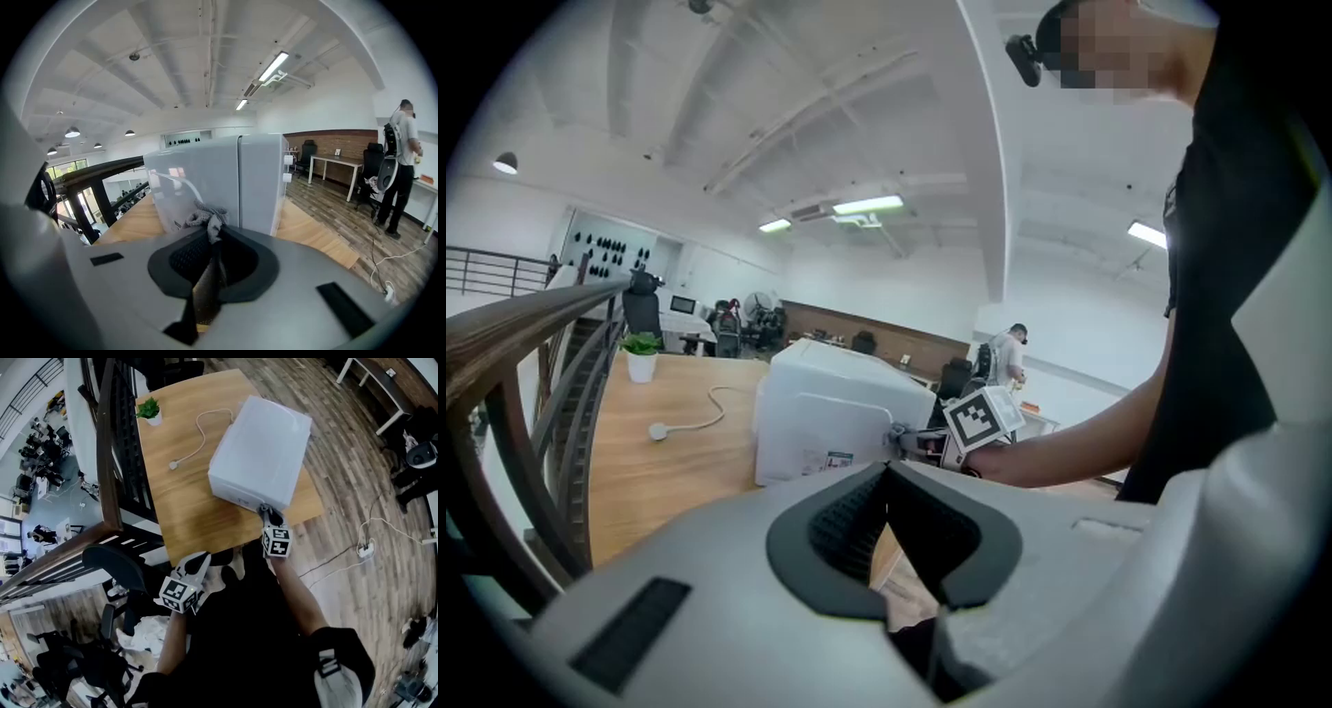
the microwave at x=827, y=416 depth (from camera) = 34 centimetres.
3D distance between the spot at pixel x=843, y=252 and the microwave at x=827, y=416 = 498 centimetres.
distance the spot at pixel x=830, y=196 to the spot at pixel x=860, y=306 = 221 centimetres.
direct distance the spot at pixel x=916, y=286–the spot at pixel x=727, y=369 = 348 centimetres.
